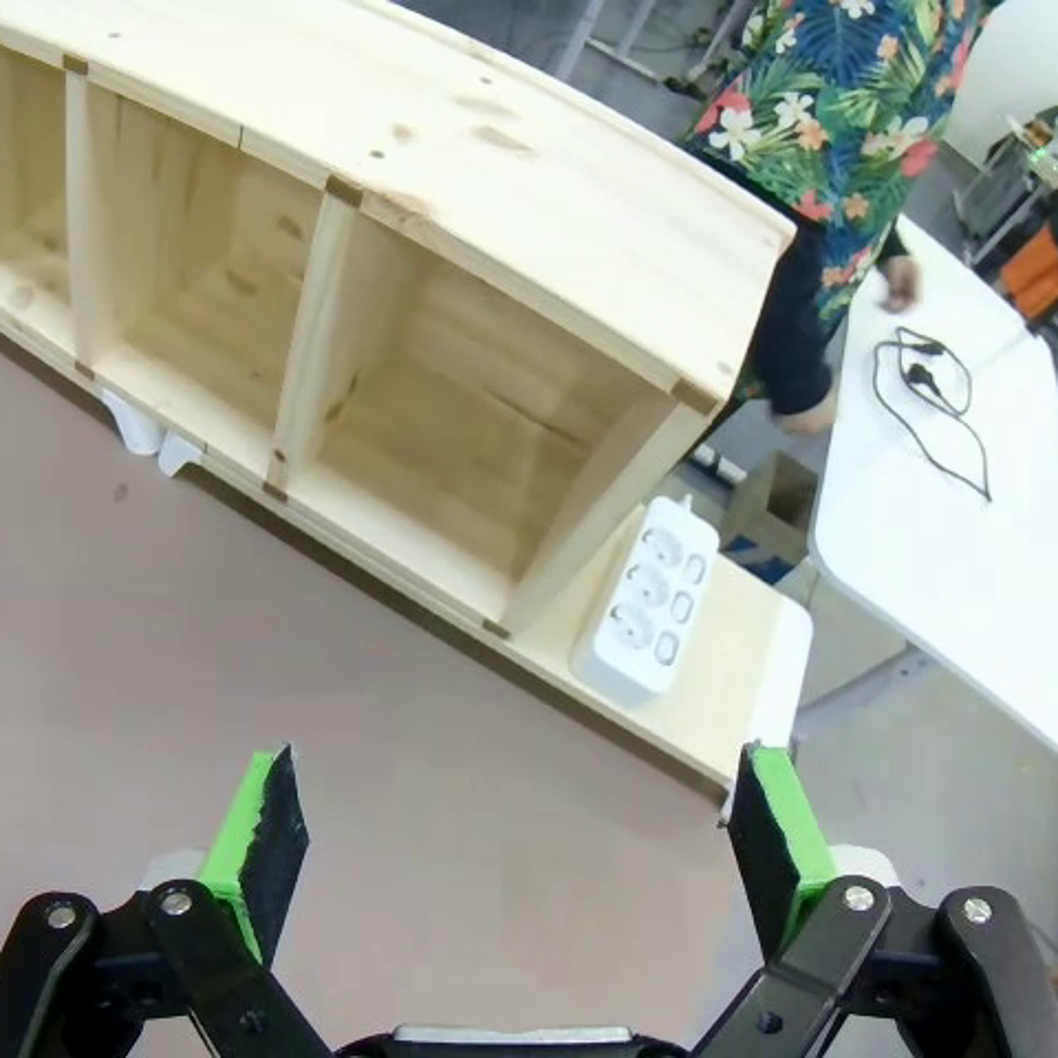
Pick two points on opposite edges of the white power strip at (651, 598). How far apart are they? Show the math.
Real size ≈ 7.3 cm
Edge pixels: (615, 580), (696, 621)
Size in the image = sqrt((696 - 615)^2 + (621 - 580)^2) = 91 px
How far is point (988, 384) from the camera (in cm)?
129.4
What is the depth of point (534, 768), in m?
0.602
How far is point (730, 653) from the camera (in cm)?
66.1
